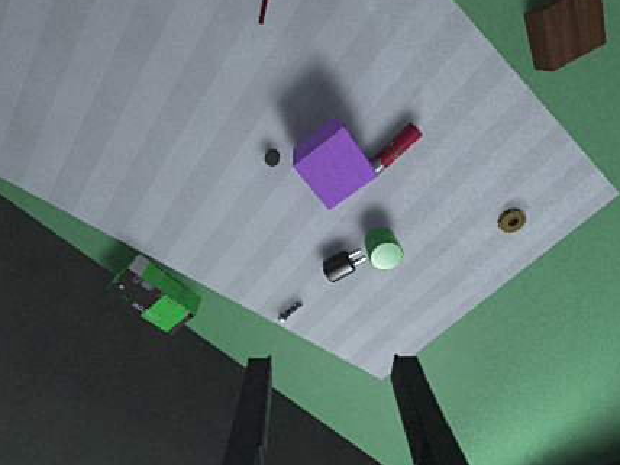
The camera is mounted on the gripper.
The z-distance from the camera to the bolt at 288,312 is 46 cm.
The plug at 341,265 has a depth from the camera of 40 cm.
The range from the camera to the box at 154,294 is 40 cm.
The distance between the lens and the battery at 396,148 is 34 cm.
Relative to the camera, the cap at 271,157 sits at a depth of 35 cm.
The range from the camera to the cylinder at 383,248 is 38 cm.
